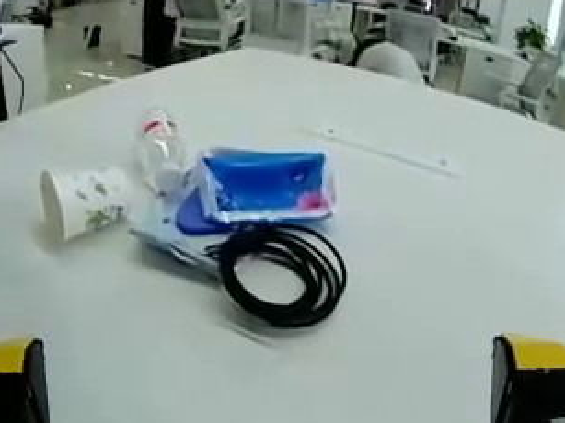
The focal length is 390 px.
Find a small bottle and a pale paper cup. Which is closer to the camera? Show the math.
Small bottle: pixel (159, 142), depth ≈ 44.8 cm
Pale paper cup: pixel (81, 201), depth ≈ 33.3 cm
Compare the depths: 33.3 < 44.8
Answer: pale paper cup
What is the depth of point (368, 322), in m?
0.299
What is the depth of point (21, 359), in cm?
8.0
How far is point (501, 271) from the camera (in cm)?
36.1
